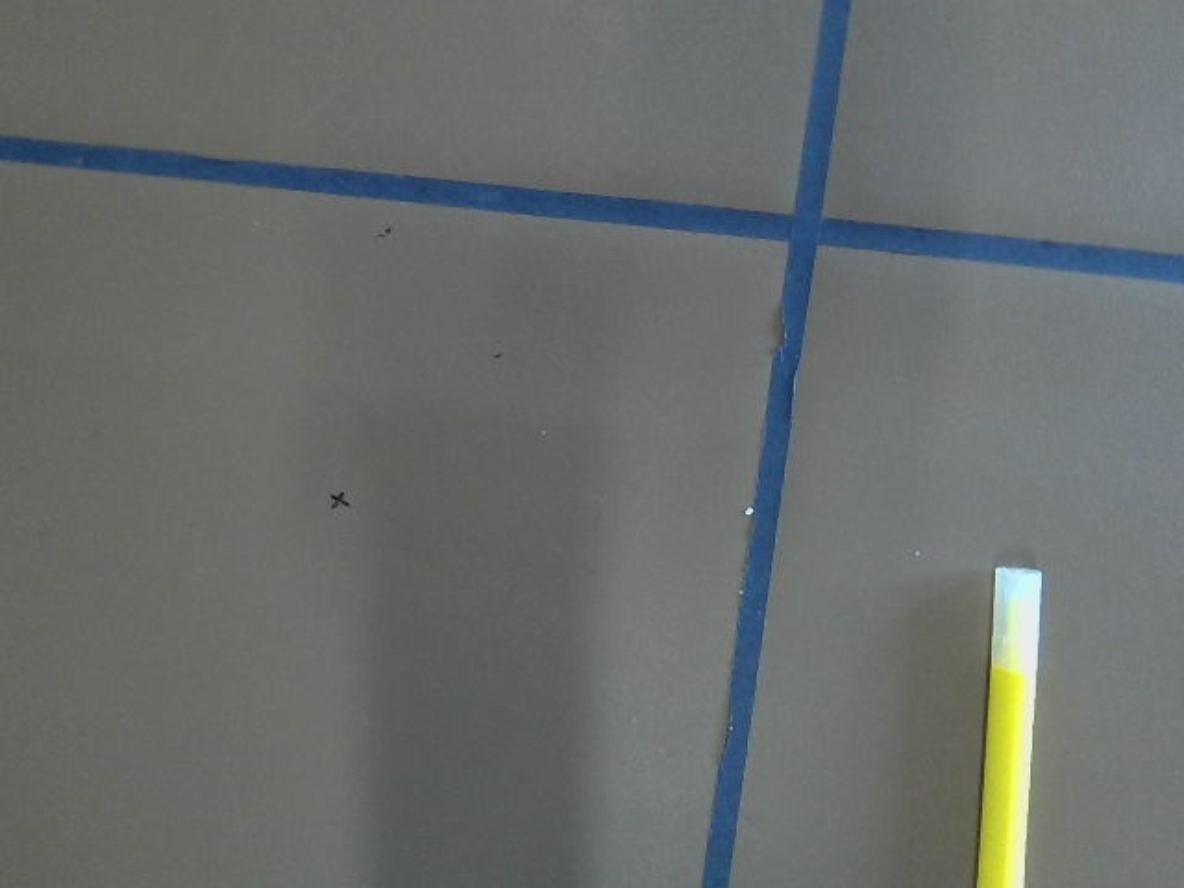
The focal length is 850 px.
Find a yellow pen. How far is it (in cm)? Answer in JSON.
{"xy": [1018, 587], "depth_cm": 31.6}
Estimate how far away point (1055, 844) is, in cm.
32.0
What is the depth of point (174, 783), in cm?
34.8
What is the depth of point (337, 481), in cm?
33.8
